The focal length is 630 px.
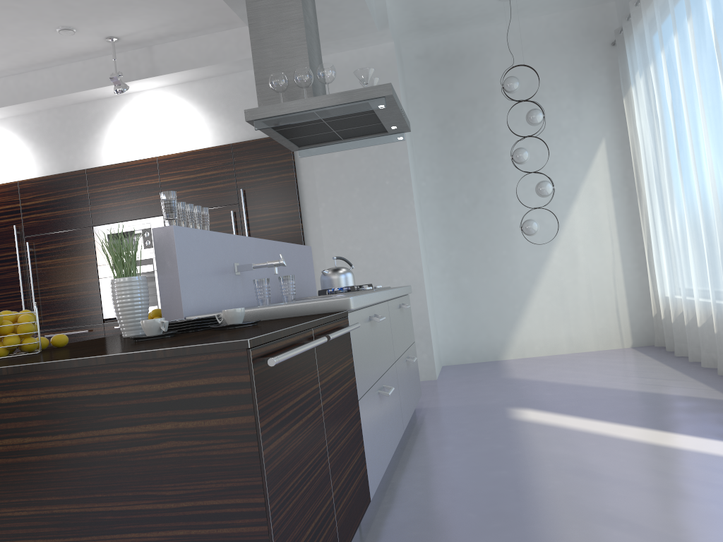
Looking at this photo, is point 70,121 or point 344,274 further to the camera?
point 70,121

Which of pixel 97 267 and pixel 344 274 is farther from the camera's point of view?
pixel 97 267

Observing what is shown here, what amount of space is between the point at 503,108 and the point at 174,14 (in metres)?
3.35

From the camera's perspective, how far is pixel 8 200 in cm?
660

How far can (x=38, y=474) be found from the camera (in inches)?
60.7

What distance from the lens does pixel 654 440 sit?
3123mm

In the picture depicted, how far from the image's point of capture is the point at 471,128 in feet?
21.7

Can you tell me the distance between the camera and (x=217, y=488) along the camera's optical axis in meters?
1.45

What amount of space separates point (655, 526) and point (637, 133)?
4652 mm

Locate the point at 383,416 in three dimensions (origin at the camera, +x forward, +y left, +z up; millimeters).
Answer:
(2980, -102, -694)

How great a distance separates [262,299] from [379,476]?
919 millimetres

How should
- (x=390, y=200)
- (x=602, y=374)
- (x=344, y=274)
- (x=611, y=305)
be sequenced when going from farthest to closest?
1. (x=611, y=305)
2. (x=390, y=200)
3. (x=602, y=374)
4. (x=344, y=274)

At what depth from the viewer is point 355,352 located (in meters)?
2.56

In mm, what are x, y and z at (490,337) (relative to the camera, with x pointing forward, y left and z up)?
(6580, -1354, -701)

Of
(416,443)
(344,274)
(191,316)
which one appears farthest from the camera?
(344,274)

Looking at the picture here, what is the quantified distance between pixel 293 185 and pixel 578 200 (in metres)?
2.91

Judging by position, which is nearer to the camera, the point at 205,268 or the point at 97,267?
the point at 205,268

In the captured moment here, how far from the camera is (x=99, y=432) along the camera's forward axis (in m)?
1.51

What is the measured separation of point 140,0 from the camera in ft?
16.9

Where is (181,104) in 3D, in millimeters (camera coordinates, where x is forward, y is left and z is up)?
(6310, 1818, 1676)

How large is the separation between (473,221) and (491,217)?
0.19 metres

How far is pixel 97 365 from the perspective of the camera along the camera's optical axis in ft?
4.96

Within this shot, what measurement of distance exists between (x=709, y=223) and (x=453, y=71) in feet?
10.6
